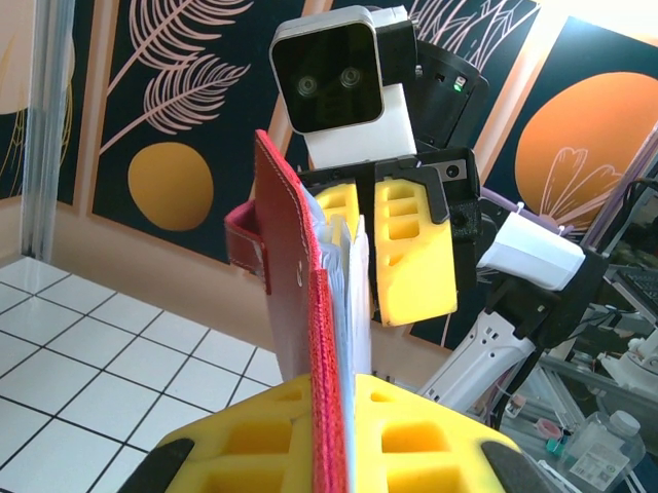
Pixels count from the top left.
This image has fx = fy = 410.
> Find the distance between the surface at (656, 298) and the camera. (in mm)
about 644 millimetres
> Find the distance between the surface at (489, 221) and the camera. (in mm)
about 315 millimetres
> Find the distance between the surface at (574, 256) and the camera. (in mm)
about 425 millimetres
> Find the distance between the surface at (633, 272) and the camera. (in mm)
about 690 millimetres
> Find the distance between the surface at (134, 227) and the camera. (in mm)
about 835 millimetres
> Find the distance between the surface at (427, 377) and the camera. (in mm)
about 857 millimetres
